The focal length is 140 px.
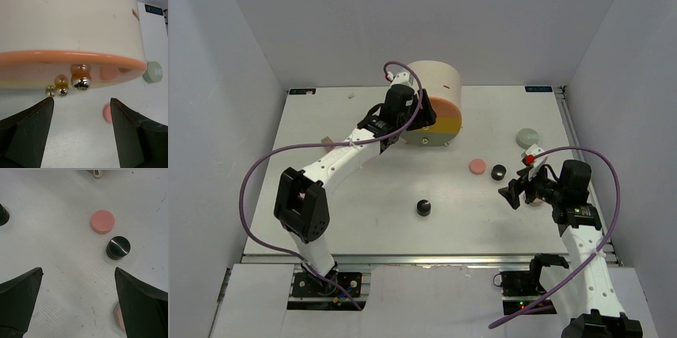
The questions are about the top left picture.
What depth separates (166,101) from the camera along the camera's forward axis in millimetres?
521

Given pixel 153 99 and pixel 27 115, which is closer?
pixel 27 115

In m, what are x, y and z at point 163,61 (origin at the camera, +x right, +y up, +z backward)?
(0.320, 0.092, -0.544)

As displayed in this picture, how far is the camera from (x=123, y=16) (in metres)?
0.135

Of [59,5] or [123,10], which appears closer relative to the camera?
[59,5]

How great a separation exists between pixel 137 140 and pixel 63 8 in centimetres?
10.5

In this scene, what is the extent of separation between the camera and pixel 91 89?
0.391 metres

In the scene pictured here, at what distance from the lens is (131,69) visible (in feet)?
0.465

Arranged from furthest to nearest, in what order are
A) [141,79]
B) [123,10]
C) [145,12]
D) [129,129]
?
[145,12] → [141,79] → [123,10] → [129,129]

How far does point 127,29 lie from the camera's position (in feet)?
0.446

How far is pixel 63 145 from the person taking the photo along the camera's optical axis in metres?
0.339

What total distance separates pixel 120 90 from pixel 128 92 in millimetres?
34

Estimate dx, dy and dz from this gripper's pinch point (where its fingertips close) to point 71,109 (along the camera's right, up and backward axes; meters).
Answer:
(-0.030, -0.049, -0.210)

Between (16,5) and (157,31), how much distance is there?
0.584 meters

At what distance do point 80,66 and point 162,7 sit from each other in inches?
26.27

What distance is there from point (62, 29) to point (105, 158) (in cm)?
38.3

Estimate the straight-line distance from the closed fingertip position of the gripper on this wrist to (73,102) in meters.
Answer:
0.218

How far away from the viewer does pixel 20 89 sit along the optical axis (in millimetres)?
315

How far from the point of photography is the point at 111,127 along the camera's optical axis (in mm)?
403

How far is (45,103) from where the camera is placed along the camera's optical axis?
12.5 cm

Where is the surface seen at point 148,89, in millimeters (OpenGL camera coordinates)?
(232, -20, -488)

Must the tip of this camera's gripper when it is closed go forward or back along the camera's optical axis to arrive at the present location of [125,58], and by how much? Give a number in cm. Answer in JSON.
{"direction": "back", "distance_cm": 2.4}

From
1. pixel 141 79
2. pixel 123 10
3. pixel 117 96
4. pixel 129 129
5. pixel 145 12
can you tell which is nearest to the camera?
pixel 129 129

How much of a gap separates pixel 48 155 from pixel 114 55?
301 millimetres

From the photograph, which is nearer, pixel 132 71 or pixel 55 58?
pixel 55 58

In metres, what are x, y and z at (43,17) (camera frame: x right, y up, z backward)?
(-0.030, 0.050, -0.103)

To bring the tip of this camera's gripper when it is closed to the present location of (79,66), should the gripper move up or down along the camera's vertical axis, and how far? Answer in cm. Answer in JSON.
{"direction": "up", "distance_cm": 3.4}
